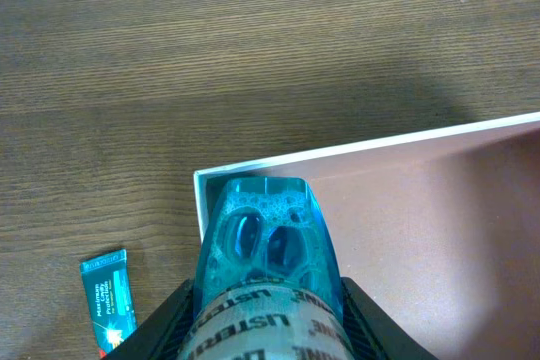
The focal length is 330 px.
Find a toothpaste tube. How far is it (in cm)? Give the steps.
Position in the image: (105, 278)
Endpoints: (89, 307), (131, 299)
Span in pixels = √((131 − 89)² + (307 − 299)²) = 43 px
Physical span ≈ 2.9 cm
Depth = focal length × physical span / span in pixels = 330 × 2.9 / 43 = 22.3 cm
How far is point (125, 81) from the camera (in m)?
0.237
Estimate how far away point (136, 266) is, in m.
0.220
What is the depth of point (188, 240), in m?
0.220
